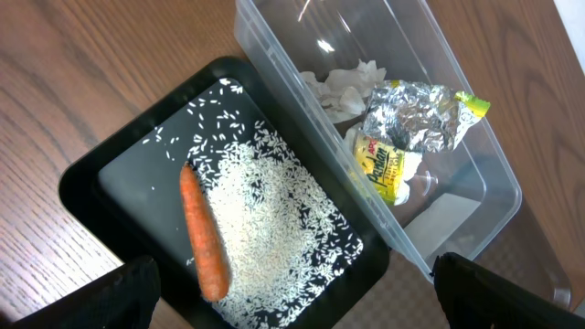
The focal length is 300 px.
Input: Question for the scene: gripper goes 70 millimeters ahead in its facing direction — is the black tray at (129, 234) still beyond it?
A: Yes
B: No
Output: A
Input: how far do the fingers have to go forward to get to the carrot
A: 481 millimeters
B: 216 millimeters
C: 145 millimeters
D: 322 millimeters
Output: C
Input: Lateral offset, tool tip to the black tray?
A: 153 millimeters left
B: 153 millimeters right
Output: A
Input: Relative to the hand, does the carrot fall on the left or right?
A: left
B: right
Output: A
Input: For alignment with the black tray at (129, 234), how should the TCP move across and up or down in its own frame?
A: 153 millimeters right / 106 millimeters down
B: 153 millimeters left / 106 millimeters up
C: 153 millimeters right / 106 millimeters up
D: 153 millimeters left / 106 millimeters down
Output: D
